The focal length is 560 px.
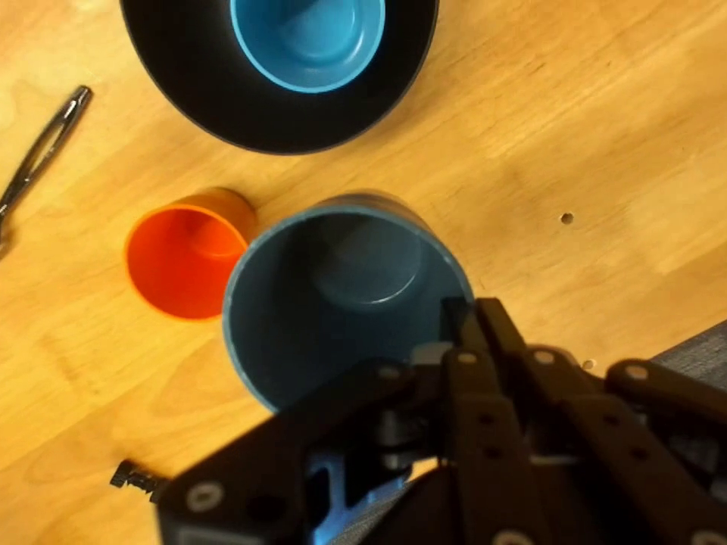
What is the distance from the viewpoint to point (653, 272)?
17.02 inches

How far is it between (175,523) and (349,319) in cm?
15.8

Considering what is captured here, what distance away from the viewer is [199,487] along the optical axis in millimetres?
87

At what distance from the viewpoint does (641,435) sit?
3.66 inches

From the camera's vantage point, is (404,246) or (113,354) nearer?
(404,246)

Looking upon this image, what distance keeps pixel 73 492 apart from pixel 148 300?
0.280 metres

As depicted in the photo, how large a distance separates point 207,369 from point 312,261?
0.264 m

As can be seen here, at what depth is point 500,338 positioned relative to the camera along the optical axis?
0.463 feet

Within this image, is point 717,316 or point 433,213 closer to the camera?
point 433,213

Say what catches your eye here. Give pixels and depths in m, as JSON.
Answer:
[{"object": "fork", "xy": [26, 170], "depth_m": 0.394}, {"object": "orange cup", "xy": [177, 262], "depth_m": 0.388}, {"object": "dark teal-green cup", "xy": [344, 303], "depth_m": 0.242}]

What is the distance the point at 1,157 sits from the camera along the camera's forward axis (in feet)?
1.286

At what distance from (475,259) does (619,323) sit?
0.440 feet

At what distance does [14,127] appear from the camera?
1.261 ft

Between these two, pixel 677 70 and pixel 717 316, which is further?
pixel 717 316

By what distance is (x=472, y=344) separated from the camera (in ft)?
0.448

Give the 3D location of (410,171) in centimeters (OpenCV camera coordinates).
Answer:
(3.3, -7.3, 39.9)

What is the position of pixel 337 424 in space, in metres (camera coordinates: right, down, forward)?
(-0.005, 0.028, 0.102)

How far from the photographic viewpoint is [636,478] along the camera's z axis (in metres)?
0.081
